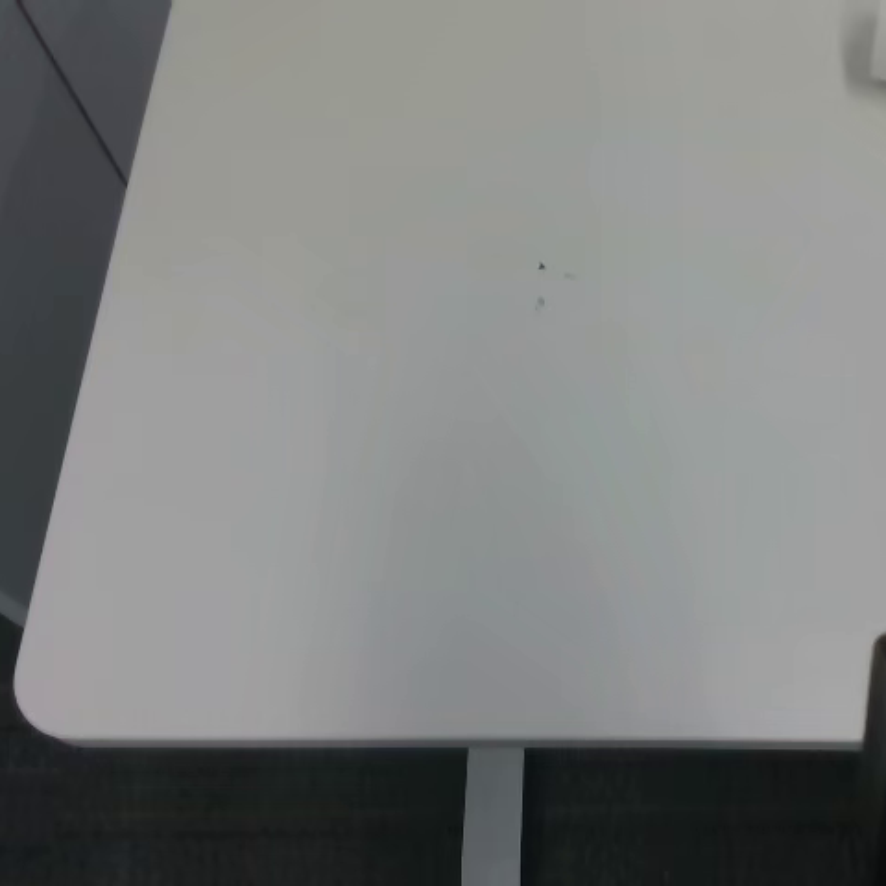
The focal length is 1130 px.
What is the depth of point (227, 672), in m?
0.483
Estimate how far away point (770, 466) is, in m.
0.515
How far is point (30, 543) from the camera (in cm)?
98.8
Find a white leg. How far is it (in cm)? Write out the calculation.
Position in the image: (493, 820)
Opposite edges: (463, 815), (520, 817)
Apparent size = √((520 − 463)² + (817 − 815)²) = 57 px
Actual size ≈ 6.4 cm
Depth = focal length × actual size / apparent size = 1130 × 6.4 / 57 = 126.9 cm
